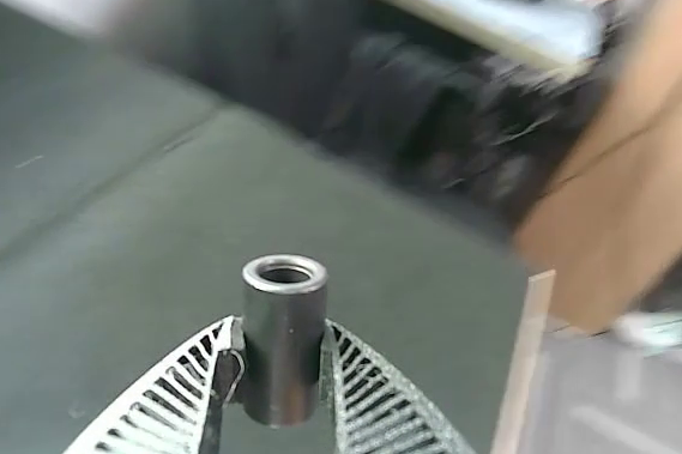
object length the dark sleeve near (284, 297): 1.6 inches
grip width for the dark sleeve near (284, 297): 0.7 inches
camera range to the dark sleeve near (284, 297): 4.7 inches
